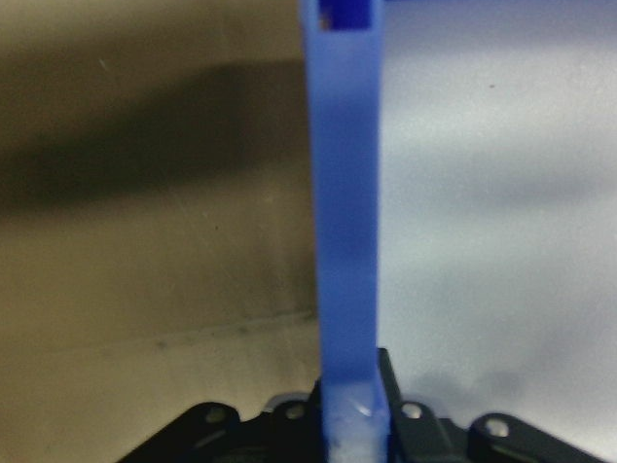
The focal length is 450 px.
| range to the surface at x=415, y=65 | 25.6 cm. |
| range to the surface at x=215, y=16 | 24.4 cm. |
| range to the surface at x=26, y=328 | 30.5 cm. |
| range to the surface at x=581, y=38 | 25.8 cm. |
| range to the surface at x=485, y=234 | 30.1 cm. |
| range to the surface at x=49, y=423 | 33.6 cm. |
